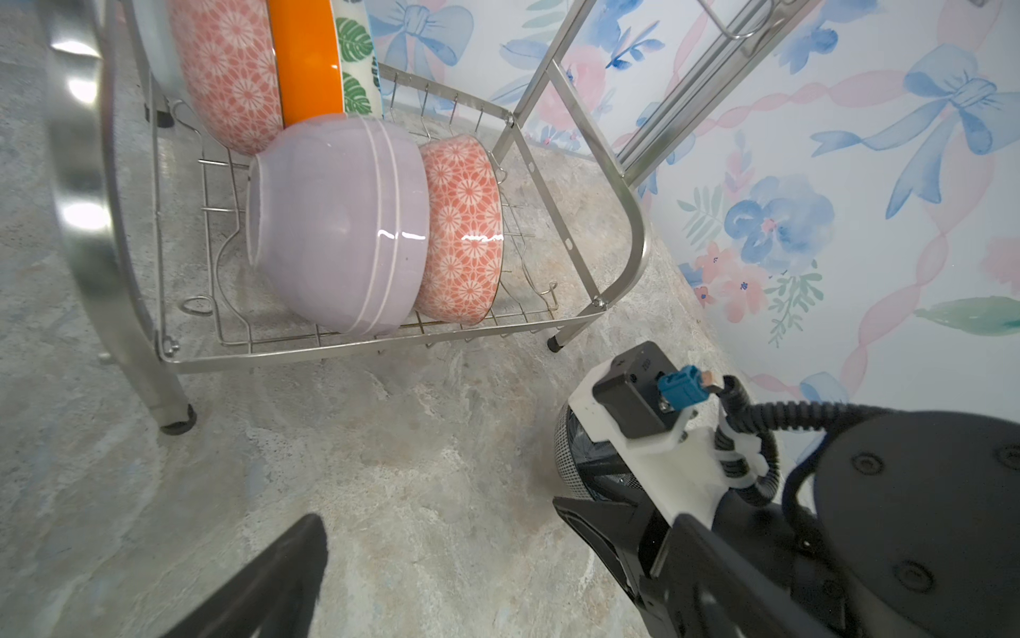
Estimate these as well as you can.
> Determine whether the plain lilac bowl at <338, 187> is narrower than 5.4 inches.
yes
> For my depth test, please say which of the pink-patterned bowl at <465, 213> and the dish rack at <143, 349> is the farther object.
The farther one is the pink-patterned bowl.
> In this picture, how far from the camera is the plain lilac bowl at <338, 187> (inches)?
Roughly 6.1 inches from the viewpoint.
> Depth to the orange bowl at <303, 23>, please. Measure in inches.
Depth: 7.6 inches.
